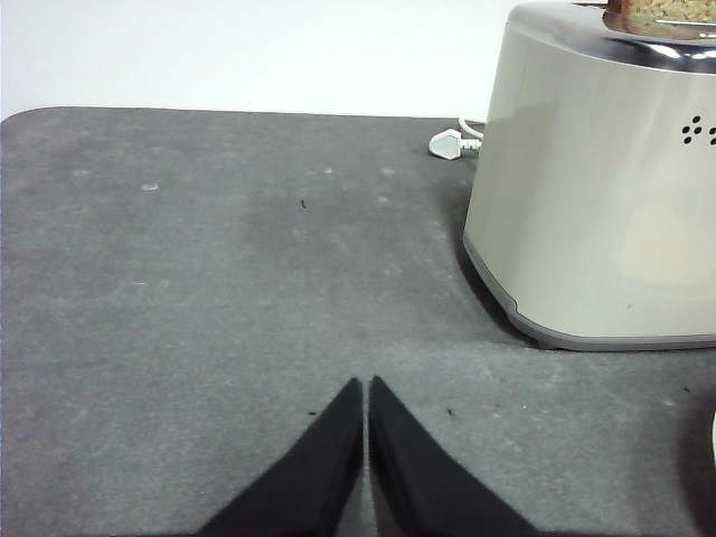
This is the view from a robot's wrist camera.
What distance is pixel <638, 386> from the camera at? About 303 mm
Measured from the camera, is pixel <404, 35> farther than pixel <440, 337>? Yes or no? Yes
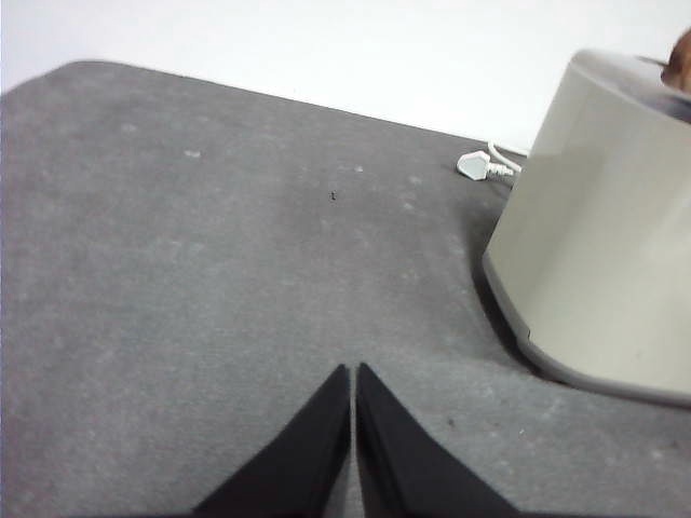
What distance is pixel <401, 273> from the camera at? About 391 mm
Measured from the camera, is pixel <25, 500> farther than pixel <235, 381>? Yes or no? No
